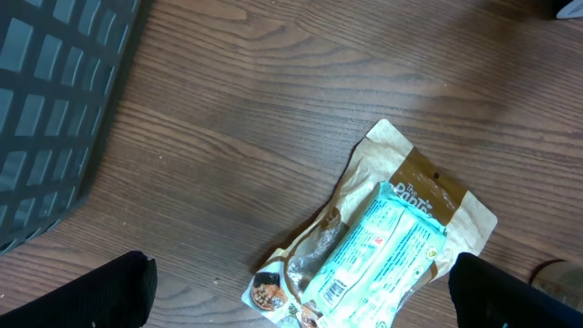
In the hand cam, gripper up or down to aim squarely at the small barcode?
Down.
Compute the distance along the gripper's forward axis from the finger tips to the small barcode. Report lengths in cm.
11.0 centimetres.
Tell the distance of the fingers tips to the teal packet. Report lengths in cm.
18.2 centimetres.
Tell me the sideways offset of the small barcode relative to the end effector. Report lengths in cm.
3.7 centimetres right.
